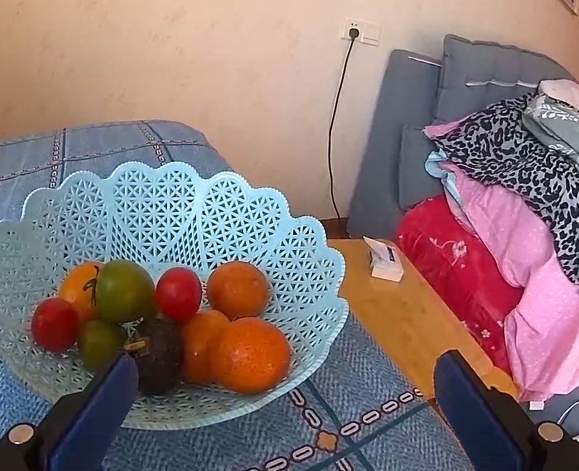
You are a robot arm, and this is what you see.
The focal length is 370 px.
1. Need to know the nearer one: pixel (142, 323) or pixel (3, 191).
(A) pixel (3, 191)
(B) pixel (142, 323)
(B) pixel (142, 323)
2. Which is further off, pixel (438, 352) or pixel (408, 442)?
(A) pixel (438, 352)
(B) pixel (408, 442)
(A) pixel (438, 352)
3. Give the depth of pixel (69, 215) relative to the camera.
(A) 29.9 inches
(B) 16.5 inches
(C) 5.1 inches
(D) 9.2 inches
(D) 9.2 inches
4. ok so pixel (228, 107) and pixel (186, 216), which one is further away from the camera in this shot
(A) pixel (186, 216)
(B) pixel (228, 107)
(B) pixel (228, 107)
